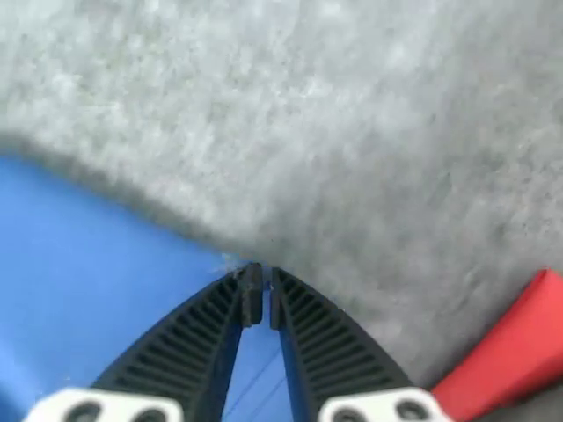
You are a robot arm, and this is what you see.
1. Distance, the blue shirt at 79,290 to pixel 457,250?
4.8 inches
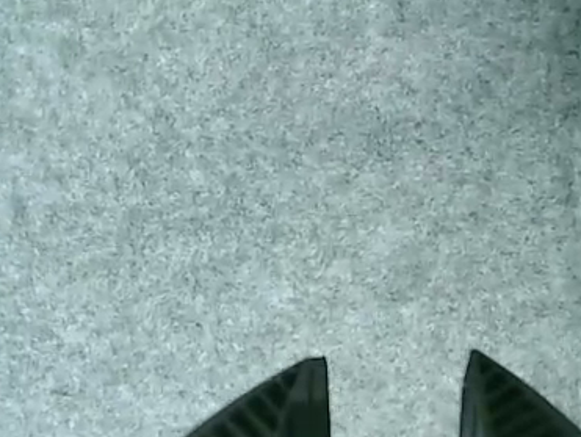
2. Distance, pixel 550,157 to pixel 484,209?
1.1 inches
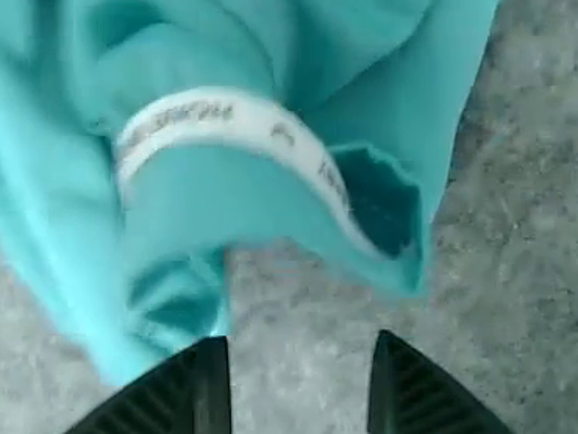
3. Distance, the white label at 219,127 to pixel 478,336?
4.2 inches
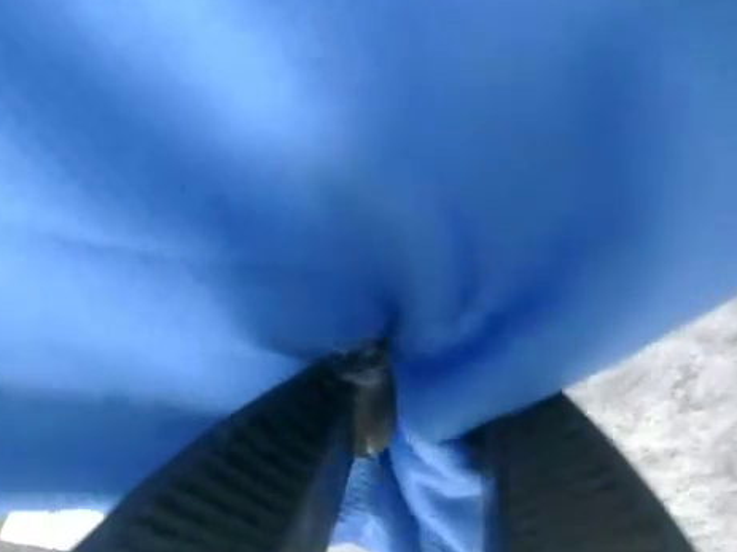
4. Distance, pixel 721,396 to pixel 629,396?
0.6 inches
